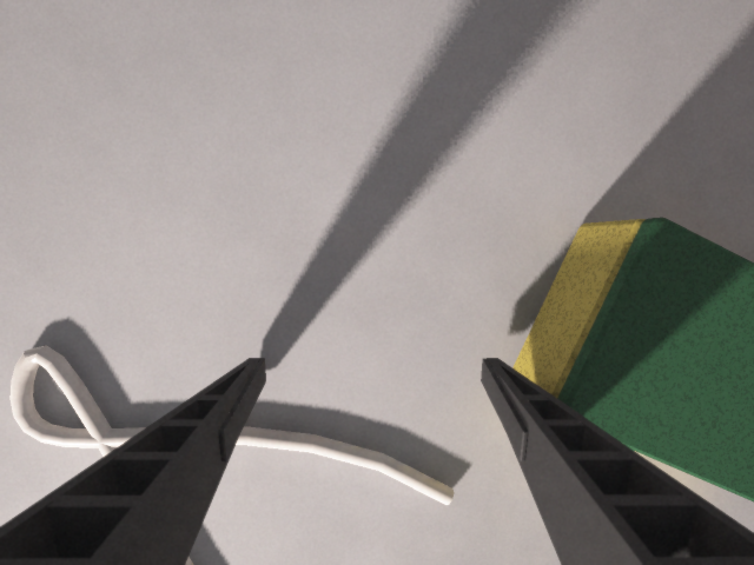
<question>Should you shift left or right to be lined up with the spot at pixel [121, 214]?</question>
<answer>left</answer>
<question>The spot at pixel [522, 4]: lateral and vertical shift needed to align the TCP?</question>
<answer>right by 47 millimeters and up by 112 millimeters</answer>
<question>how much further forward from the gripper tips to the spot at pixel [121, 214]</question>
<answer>7 millimeters</answer>
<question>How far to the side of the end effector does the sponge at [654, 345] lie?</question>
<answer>right by 72 millimeters</answer>
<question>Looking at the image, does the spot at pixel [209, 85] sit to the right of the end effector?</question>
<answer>no</answer>
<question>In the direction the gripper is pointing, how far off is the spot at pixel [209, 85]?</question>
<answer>16 millimeters</answer>
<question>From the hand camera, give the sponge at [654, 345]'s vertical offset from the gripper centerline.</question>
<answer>up by 18 millimeters</answer>
